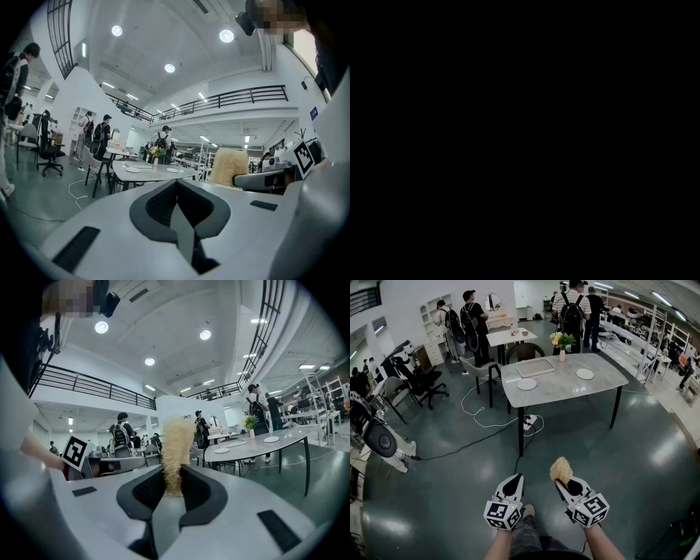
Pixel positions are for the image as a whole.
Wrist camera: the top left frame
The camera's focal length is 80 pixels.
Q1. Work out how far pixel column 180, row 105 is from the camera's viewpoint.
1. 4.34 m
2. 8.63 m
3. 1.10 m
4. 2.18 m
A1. 1

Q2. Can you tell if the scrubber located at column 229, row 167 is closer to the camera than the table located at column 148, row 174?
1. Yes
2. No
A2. 1

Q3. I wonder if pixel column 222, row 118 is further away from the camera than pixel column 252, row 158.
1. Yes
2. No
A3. 2

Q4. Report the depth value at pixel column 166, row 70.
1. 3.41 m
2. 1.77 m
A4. 1

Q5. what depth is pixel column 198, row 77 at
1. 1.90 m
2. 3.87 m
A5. 2

